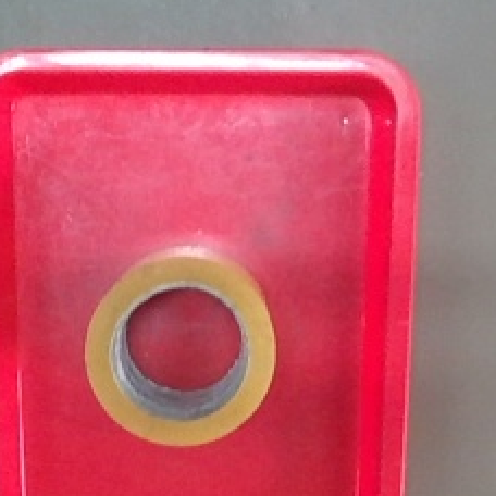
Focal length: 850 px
Judging by the image, how wide do you think the tape is in cm?
Answer:
around 10.8 centimetres
Could you tell me how far apart the red tray at (x=157, y=166) and the tape at (x=181, y=425) really are in cm?
Answer:
around 15.6 centimetres
